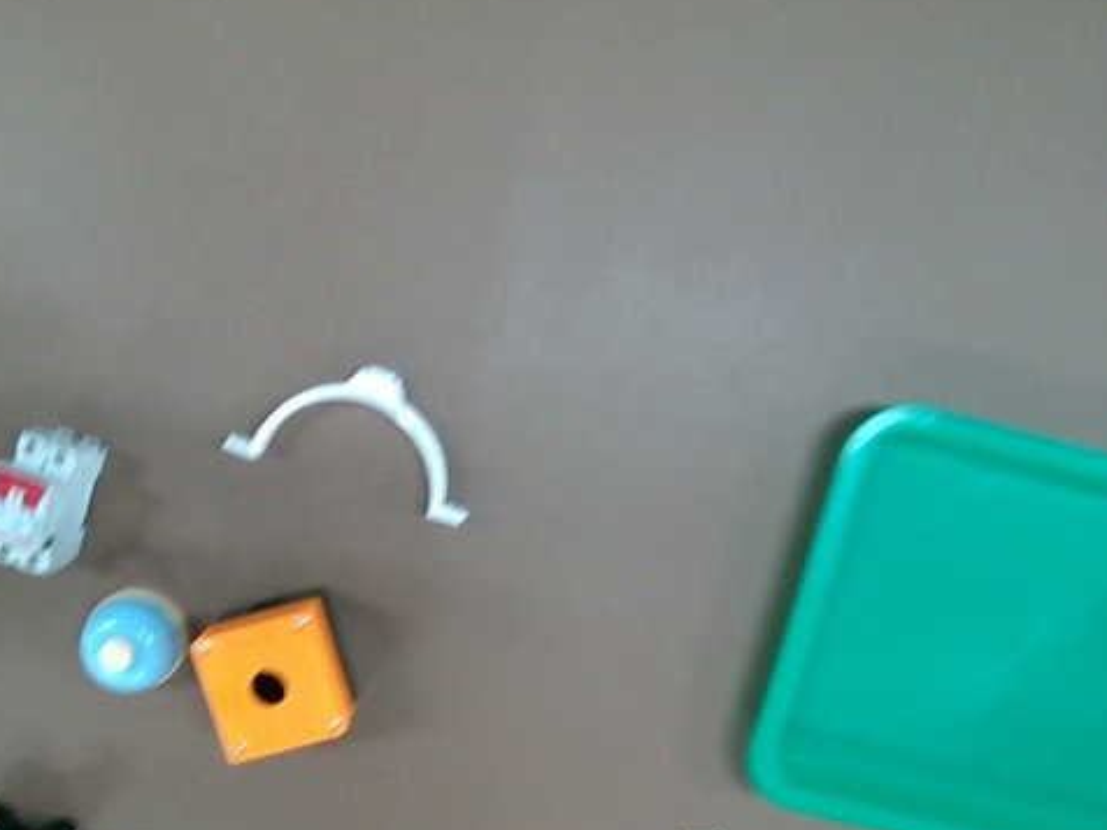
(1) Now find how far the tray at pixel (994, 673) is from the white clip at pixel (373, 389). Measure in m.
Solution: 0.440 m.
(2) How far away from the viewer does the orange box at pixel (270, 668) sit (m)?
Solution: 0.521 m.
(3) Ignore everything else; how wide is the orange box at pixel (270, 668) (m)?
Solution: 0.081 m.
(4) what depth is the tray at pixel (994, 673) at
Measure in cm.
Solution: 58.3 cm.
